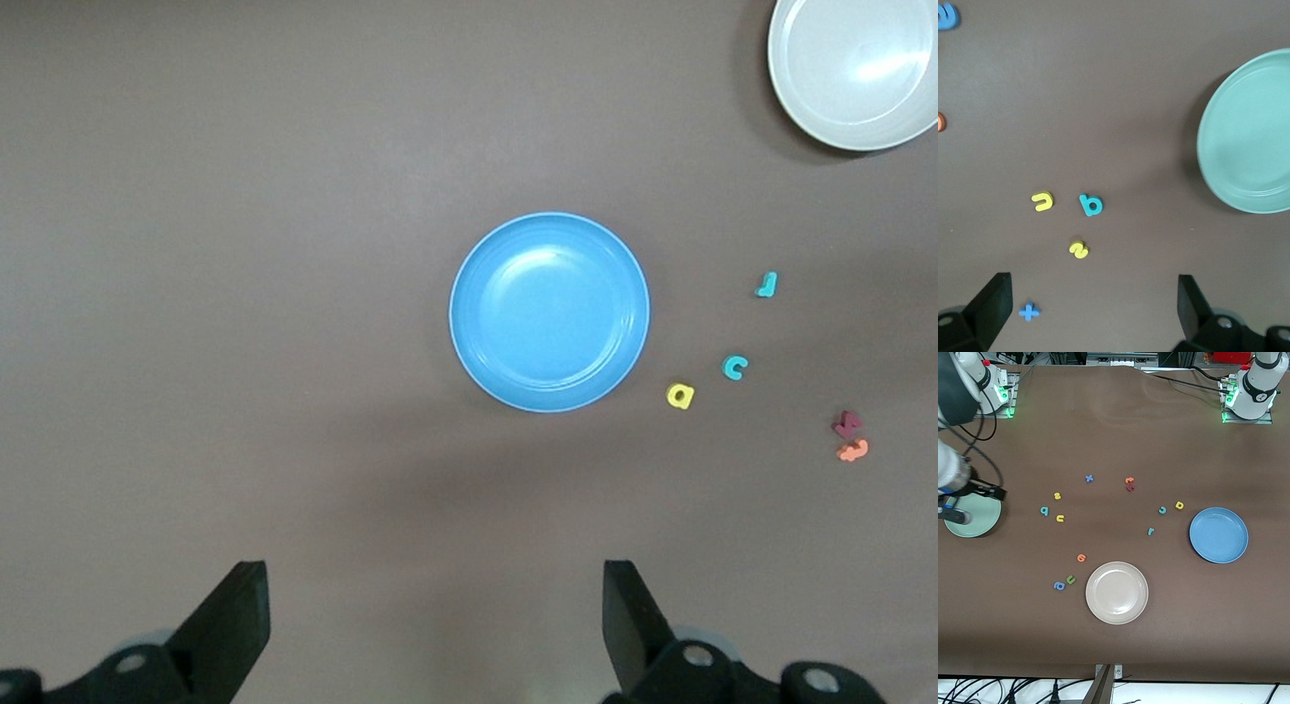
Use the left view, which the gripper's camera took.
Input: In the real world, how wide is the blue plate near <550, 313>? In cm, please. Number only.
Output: 19.7
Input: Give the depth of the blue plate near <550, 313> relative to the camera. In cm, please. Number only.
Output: 57.5
